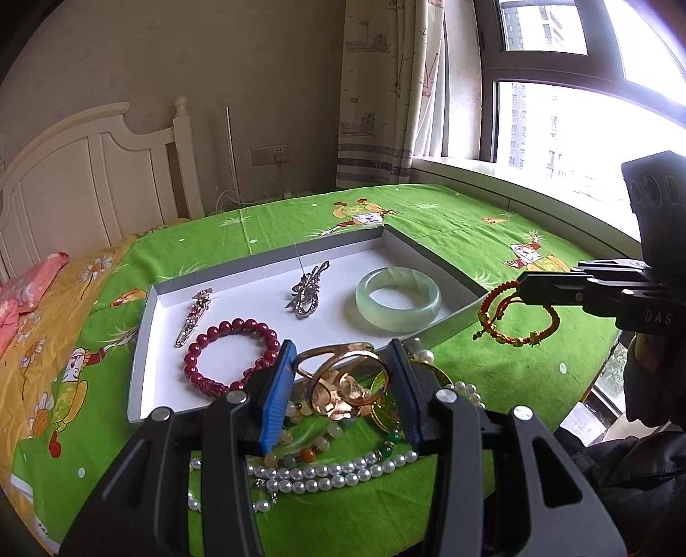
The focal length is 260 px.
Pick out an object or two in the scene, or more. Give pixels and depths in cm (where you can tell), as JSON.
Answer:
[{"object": "silver brooch", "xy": [307, 291], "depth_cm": 24.9}, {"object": "red cord bracelet", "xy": [515, 317]}, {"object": "jade bangle", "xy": [399, 304]}, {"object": "window", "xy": [579, 129]}, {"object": "red bead bracelet", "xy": [232, 356]}, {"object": "silver clip", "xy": [195, 315], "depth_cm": 22.7}]

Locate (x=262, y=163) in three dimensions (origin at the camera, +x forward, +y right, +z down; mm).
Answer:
(1097, -368, -552)

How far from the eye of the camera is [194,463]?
11.6 centimetres

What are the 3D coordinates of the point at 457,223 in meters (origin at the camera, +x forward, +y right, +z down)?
(0.420, 0.200, -0.101)

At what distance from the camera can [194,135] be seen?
89.9 cm

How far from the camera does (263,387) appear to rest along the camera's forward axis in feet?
0.273

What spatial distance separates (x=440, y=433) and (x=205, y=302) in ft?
0.791

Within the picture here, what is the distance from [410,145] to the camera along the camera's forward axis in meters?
0.729

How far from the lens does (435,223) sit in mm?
421

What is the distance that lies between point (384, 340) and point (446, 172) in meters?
0.657

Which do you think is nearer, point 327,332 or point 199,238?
point 327,332

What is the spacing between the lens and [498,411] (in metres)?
0.143

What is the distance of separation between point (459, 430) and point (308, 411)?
0.112 metres

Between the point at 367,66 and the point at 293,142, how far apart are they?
0.505m

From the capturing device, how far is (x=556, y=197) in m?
0.411

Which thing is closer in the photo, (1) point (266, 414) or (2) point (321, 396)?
(1) point (266, 414)

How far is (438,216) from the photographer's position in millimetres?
451

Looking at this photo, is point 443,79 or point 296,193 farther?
point 296,193
